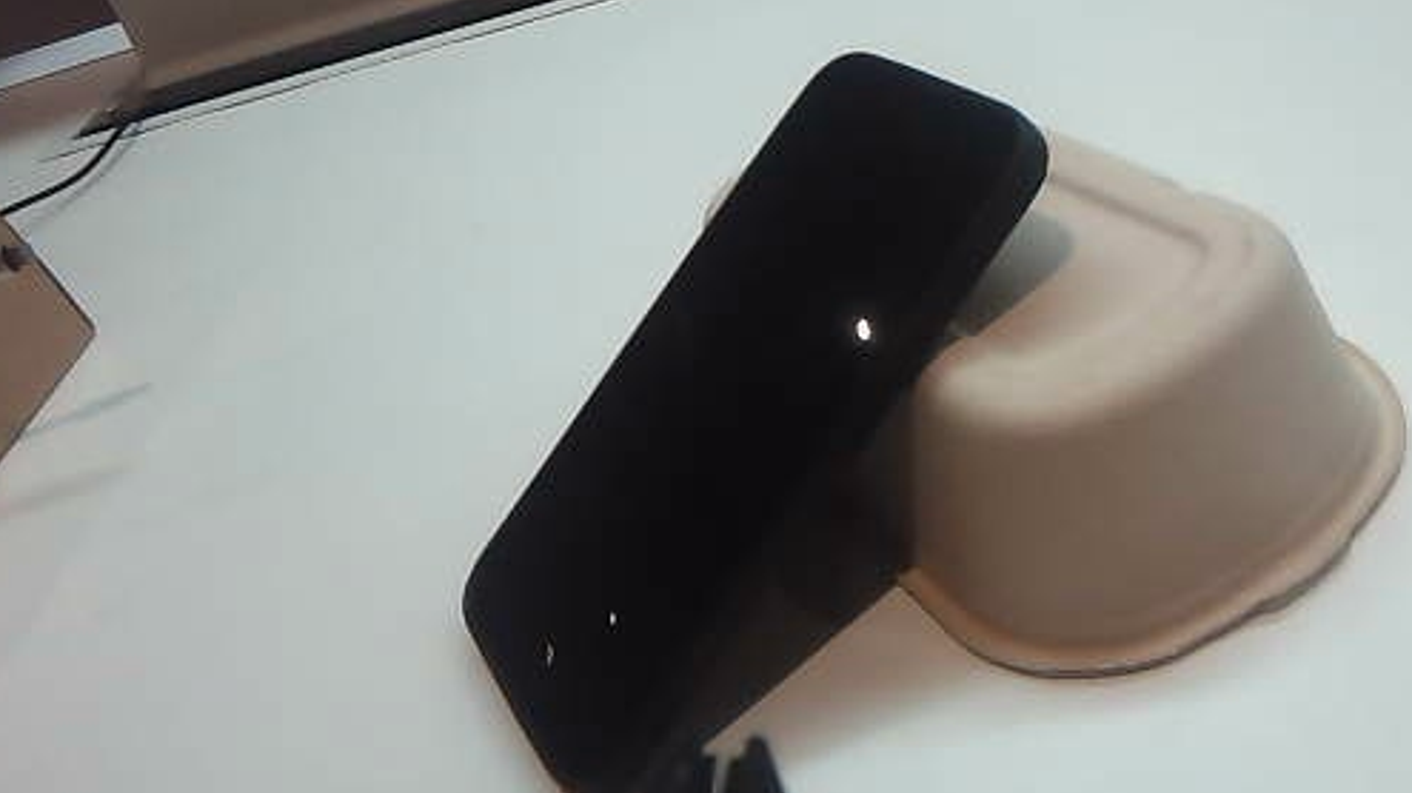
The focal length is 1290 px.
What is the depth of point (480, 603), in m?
0.281
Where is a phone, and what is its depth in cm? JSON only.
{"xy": [763, 406], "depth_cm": 25.9}
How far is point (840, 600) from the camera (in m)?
0.277
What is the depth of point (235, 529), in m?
0.377
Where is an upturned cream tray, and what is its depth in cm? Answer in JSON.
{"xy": [1176, 406], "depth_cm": 23.7}
